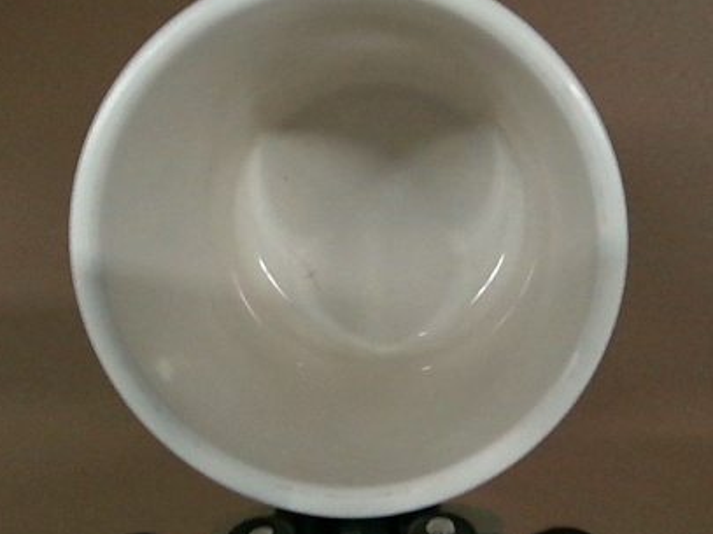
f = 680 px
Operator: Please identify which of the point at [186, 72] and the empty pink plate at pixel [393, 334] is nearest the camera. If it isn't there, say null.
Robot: null
Operator: mug visible? Write 1 for yes and 0 for no.
Robot: 1
